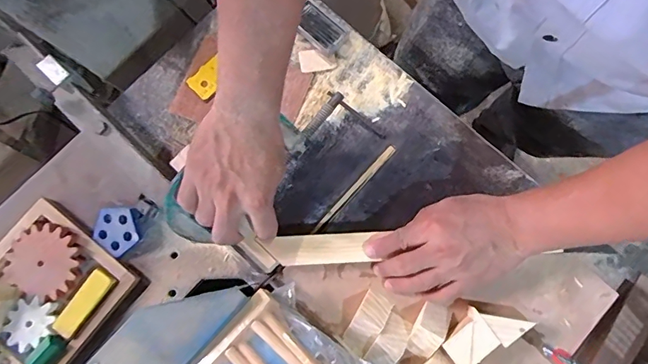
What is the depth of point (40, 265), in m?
0.51
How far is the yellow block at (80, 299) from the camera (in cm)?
51.0
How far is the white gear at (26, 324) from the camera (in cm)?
50.9
